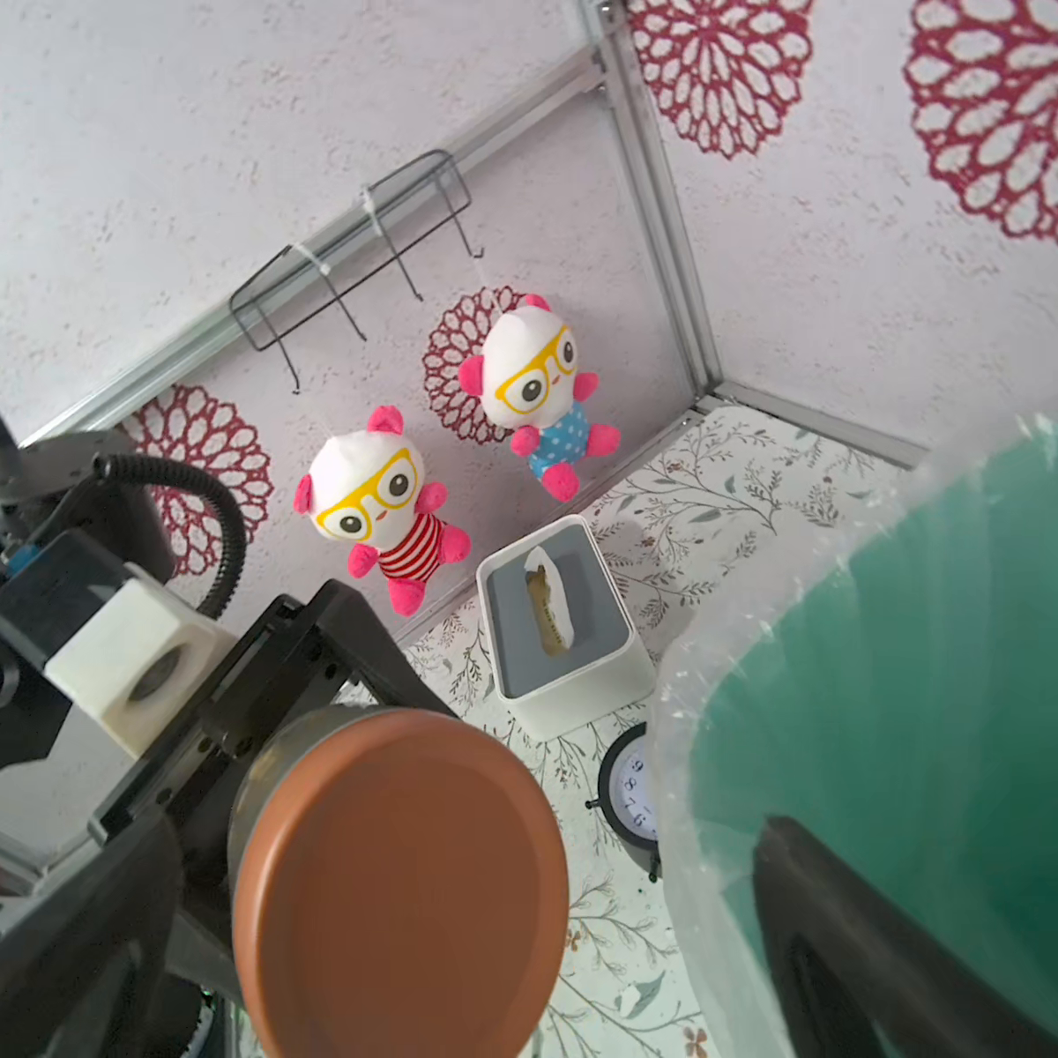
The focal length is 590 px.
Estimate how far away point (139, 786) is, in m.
0.20
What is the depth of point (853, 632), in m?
0.20
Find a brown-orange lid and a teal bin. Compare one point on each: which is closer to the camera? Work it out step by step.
Brown-orange lid: pixel (400, 890), depth ≈ 12.8 cm
Teal bin: pixel (1012, 685), depth ≈ 21.7 cm
Depths: 12.8 < 21.7
Closer to the camera: brown-orange lid
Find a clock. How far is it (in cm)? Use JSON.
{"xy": [624, 780], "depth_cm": 42.0}
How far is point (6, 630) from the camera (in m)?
0.15
